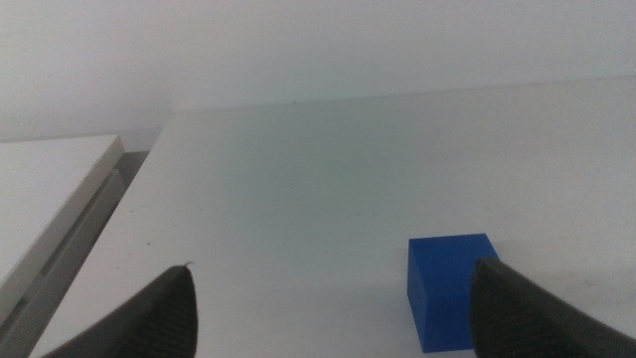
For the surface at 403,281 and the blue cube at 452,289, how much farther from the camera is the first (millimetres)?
78
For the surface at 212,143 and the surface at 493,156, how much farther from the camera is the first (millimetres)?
79
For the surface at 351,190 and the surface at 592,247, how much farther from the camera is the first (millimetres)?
93
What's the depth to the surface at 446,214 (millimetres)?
397
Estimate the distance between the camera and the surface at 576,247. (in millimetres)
349
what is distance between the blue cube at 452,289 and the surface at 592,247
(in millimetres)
162
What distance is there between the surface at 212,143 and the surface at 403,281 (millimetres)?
313
